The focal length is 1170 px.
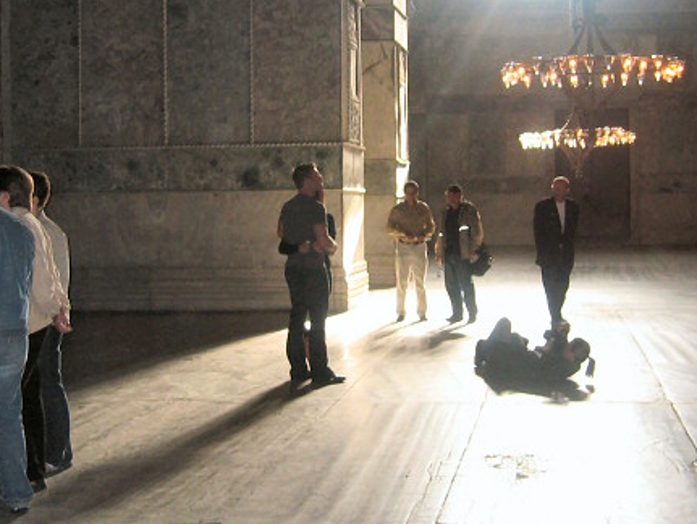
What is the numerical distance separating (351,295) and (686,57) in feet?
57.5

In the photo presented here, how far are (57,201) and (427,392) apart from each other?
7.36 m

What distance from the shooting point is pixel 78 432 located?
6.97m

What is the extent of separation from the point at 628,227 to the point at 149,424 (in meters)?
24.2

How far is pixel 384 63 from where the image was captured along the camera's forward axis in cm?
1811

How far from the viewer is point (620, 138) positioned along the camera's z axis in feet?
76.3

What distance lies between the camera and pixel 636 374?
9.00 meters

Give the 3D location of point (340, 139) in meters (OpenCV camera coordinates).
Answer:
(-0.10, -1.44, 13.73)

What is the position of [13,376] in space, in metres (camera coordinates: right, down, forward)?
(-1.46, 0.49, 5.09)

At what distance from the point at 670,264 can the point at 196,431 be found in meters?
16.8

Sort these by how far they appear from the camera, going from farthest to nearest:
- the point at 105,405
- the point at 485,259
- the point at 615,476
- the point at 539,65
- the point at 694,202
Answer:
the point at 694,202
the point at 539,65
the point at 485,259
the point at 105,405
the point at 615,476

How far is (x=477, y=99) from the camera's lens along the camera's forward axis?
1176 inches

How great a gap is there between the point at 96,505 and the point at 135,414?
222 centimetres

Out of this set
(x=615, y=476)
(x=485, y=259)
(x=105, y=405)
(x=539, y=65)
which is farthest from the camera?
(x=539, y=65)

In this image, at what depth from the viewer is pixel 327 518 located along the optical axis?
5.01 metres

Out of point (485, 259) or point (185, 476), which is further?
point (485, 259)

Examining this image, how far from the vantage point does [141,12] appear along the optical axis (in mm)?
13878

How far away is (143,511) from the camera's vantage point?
5.15 meters

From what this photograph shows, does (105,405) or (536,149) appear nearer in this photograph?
(105,405)

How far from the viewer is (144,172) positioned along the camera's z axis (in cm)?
1397

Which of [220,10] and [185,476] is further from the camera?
[220,10]

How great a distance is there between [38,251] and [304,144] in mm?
8493

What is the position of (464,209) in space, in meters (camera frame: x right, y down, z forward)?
(1.28, -0.58, 12.86)
